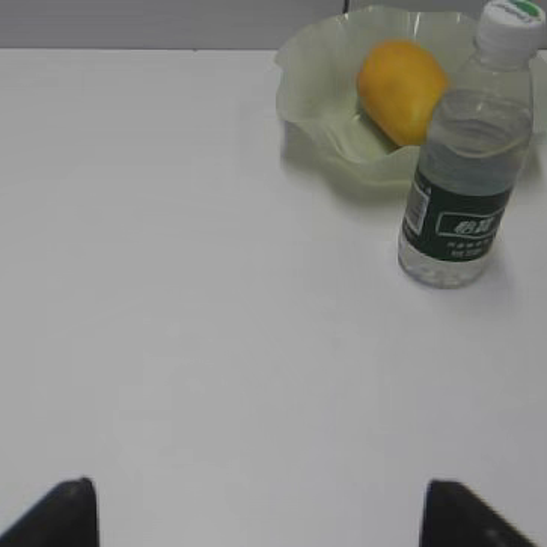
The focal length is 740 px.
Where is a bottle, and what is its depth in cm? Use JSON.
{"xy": [478, 134], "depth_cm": 40.0}
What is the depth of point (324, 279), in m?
0.48
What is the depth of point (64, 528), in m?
0.10
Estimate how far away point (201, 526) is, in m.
0.36
